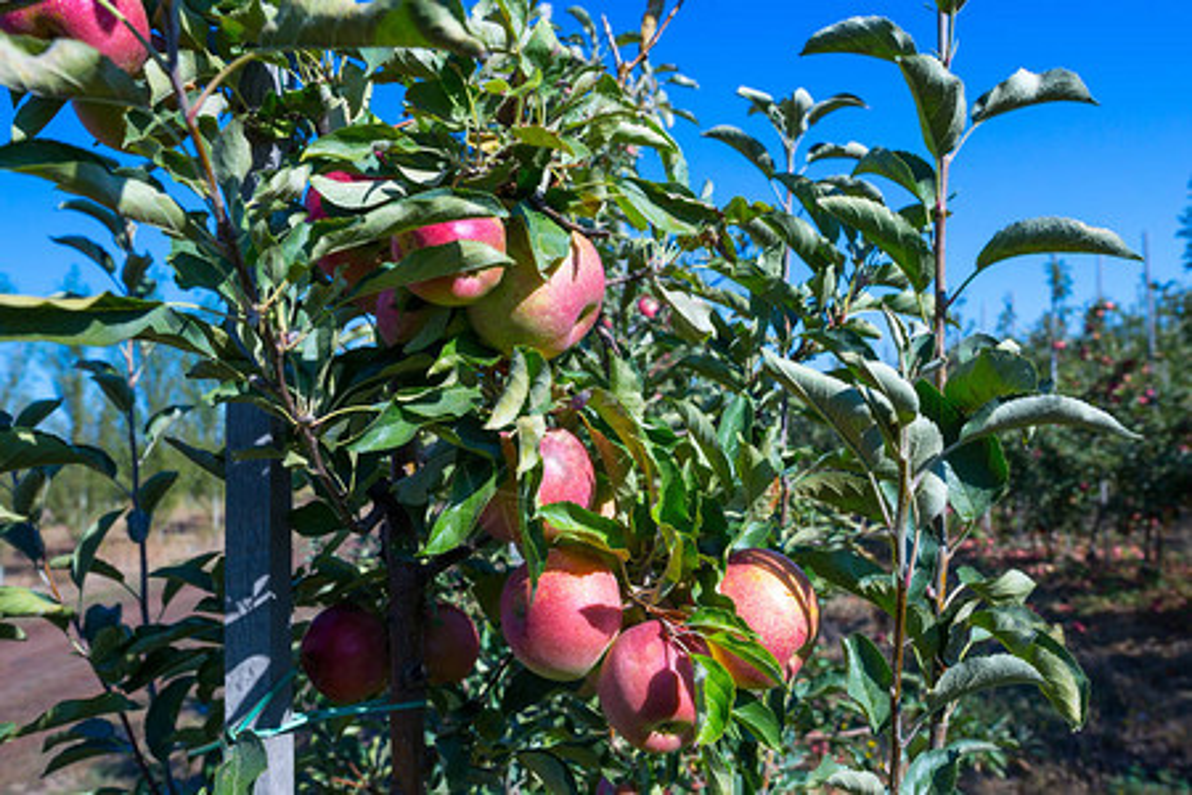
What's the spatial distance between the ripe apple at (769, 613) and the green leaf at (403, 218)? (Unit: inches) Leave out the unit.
12.2
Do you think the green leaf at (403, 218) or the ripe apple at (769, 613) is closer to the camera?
green leaf
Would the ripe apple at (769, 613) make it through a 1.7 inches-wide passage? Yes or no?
no
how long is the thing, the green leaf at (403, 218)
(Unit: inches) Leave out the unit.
3.7
